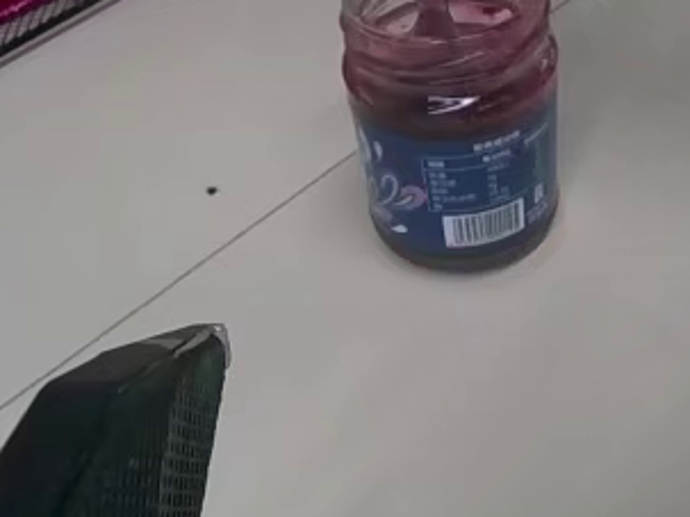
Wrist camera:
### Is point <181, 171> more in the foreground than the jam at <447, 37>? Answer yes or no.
No.

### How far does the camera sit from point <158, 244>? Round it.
30 cm.

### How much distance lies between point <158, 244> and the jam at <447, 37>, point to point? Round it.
13 cm.

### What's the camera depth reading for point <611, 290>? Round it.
25 cm.

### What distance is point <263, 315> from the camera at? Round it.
27 cm.

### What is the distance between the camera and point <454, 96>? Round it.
22 cm.

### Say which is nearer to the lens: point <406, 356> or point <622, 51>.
Point <406, 356>.

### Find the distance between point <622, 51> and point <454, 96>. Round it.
14 cm.

